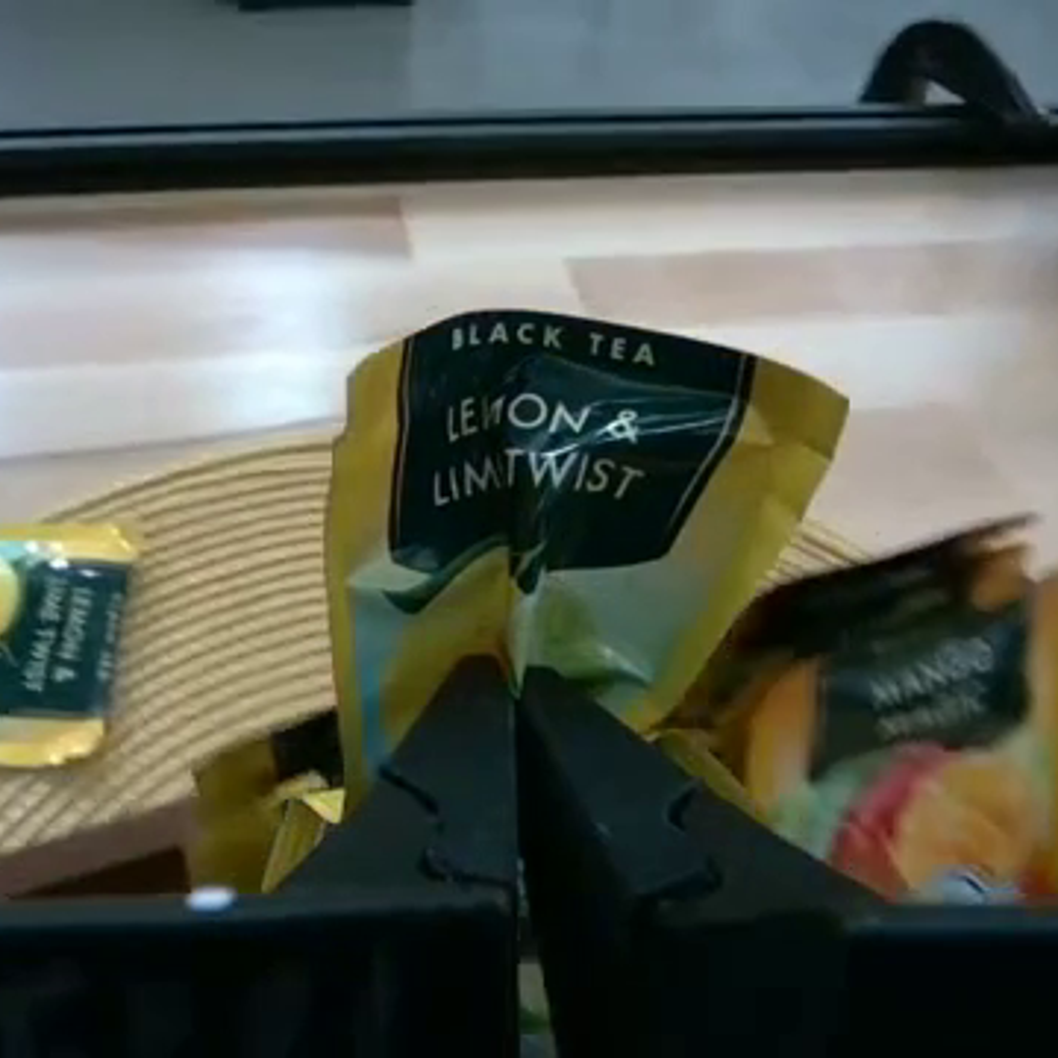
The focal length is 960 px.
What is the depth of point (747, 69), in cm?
241.3
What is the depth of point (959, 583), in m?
0.160
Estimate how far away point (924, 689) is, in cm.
14.8
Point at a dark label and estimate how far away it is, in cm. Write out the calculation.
Position in the image: (565, 412)
Edges: (400, 428), (707, 479)
Apparent size = √((707 − 400)² + (479 − 428)²) = 311 px
Physical size ≈ 3.3 cm
Depth = focal length × physical size / apparent size = 960 × 3.3 / 311 = 10.2 cm
